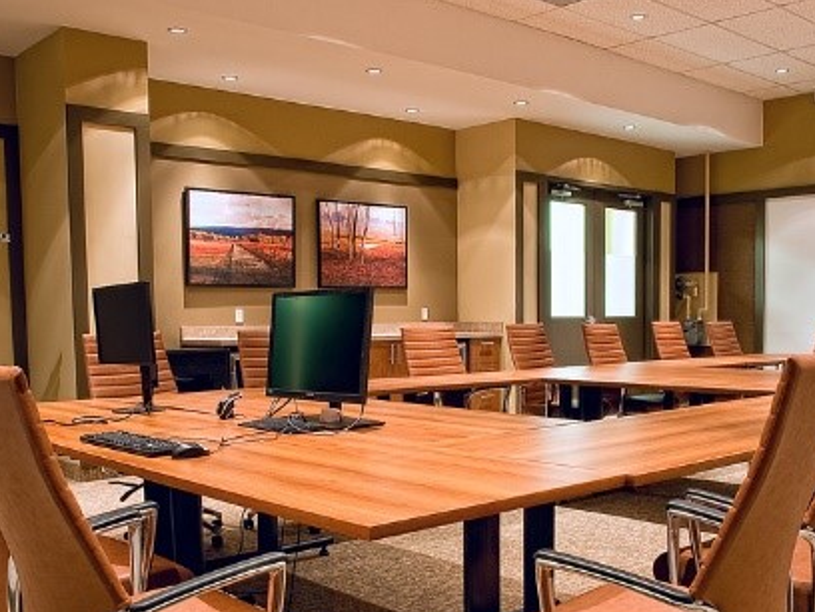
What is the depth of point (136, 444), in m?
2.891
